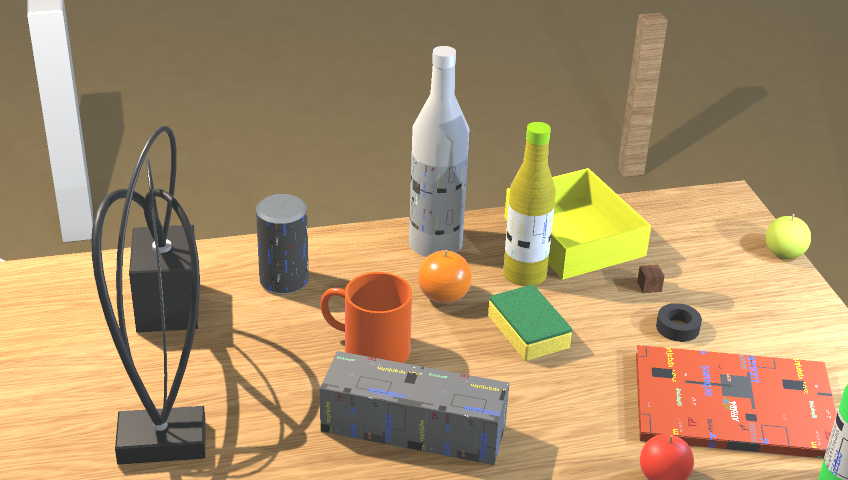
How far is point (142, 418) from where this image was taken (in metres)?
1.493

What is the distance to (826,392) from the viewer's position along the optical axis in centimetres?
158.8

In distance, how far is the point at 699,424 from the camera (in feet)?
5.035

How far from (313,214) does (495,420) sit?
2.152 m

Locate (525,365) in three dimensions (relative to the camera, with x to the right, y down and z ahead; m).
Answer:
(0.127, 0.157, 1.633)

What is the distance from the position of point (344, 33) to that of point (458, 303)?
285.1 cm

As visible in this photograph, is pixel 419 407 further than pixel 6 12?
No

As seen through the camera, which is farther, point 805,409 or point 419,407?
point 805,409

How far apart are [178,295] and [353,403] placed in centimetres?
29.6

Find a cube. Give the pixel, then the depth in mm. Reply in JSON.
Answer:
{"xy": [650, 278], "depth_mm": 1749}

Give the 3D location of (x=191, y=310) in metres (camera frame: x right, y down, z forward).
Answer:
(-0.263, 0.080, 1.470)

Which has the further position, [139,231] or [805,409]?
[139,231]

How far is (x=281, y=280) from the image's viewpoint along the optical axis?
67.60 inches

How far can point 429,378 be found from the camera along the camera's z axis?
150.3 centimetres

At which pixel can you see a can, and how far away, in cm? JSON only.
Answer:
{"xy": [282, 243], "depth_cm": 168.3}

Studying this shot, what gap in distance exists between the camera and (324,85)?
163.26 inches

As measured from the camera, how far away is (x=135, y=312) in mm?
1640

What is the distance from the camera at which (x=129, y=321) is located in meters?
1.679

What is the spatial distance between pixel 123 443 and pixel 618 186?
2455mm
